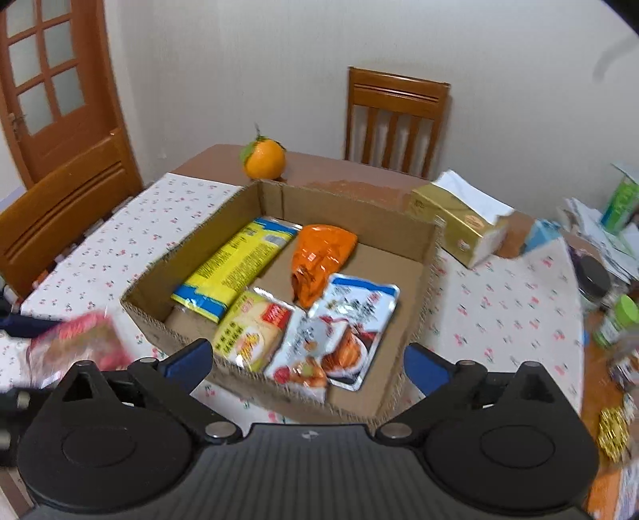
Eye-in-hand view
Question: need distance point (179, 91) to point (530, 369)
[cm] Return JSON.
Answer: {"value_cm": 182.3}

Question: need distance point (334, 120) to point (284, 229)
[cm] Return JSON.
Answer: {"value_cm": 97.6}

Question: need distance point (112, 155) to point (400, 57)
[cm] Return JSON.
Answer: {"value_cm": 100.7}

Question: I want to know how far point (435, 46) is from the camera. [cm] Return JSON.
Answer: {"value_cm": 76.7}

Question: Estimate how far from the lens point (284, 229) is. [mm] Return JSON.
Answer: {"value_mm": 397}

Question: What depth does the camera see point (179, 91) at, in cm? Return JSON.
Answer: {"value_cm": 132.6}

